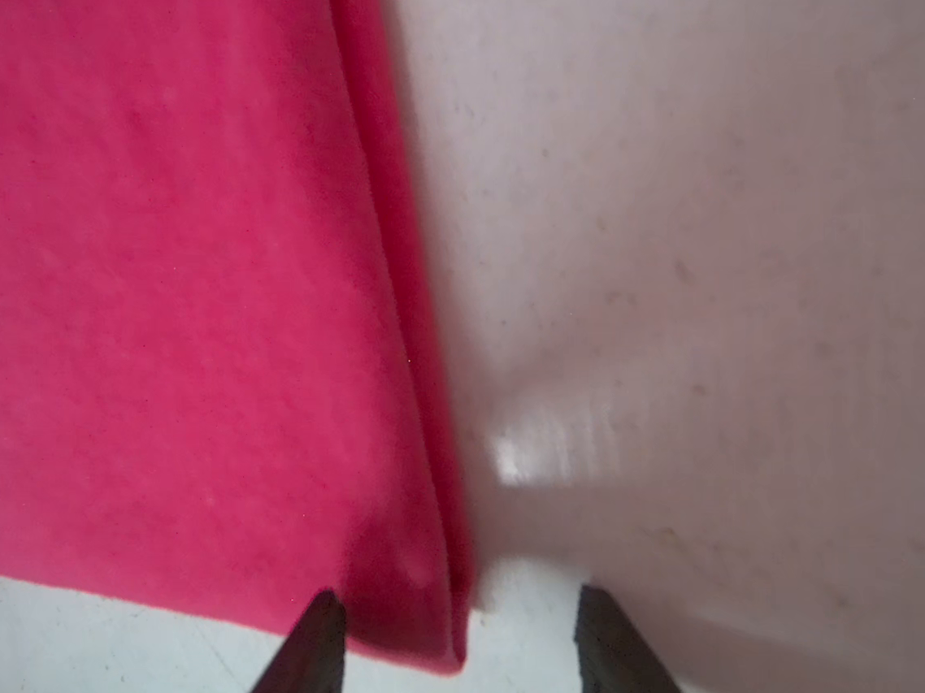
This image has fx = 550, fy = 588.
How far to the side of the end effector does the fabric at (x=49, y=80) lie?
left by 7.0 cm
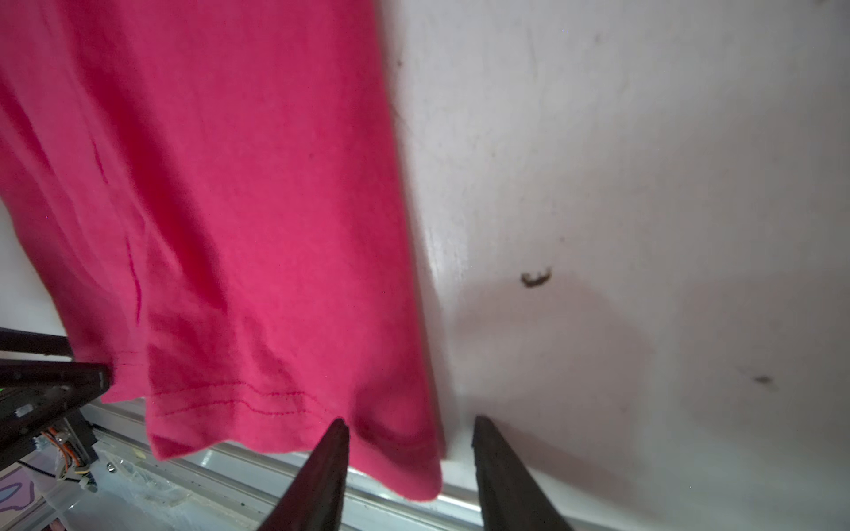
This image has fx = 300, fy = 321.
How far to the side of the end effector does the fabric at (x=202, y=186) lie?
left by 6.6 cm
